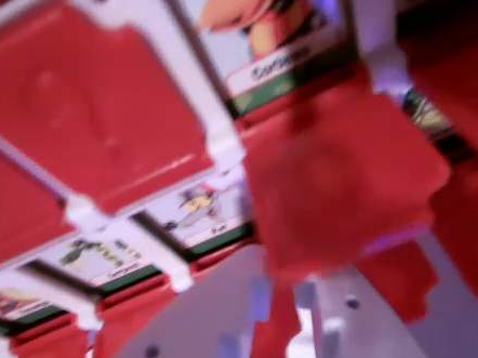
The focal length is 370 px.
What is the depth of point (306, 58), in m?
0.068
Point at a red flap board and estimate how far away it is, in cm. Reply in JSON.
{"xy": [80, 94], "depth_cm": 5.6}
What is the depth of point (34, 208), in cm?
7.1
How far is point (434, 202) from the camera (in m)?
0.093
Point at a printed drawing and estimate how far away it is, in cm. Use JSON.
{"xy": [257, 2], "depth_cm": 5.9}
